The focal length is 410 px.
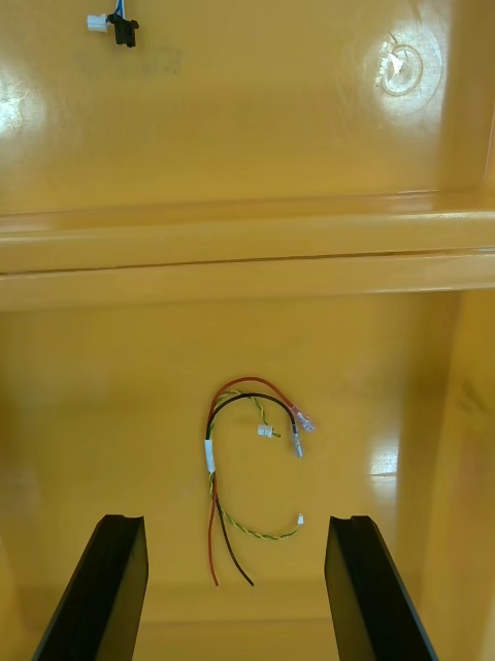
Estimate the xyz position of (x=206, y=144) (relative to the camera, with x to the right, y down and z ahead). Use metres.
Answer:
(-0.016, -0.092, 0.201)

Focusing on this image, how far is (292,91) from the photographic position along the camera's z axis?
0.635ft

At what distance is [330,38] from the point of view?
18.6 cm

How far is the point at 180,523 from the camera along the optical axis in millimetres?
280

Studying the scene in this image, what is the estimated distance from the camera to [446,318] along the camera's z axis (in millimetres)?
233

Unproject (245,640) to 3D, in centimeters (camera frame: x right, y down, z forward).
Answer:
(0.6, 23.7, 30.7)

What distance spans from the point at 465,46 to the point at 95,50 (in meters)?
0.173

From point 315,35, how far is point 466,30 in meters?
0.070

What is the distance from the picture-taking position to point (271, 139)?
0.201 m

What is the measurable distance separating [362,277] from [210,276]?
0.059 metres

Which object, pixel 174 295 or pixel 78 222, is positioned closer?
pixel 174 295

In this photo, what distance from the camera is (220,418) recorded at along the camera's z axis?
253 millimetres

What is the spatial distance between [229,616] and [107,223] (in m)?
0.303

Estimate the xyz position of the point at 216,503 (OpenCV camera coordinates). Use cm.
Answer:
(-1.5, 11.6, 27.3)

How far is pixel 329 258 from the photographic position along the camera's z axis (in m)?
0.156

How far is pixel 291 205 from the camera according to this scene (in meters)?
0.207

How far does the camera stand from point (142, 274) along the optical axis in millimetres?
158

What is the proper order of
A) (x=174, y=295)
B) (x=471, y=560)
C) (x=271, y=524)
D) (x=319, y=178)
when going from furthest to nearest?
(x=271, y=524) → (x=471, y=560) → (x=319, y=178) → (x=174, y=295)

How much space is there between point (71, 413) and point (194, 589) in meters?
0.165

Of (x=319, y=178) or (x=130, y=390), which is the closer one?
(x=319, y=178)

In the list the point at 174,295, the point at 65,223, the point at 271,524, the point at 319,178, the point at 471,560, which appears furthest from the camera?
the point at 271,524

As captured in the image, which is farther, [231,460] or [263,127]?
[231,460]

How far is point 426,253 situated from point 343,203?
63 mm
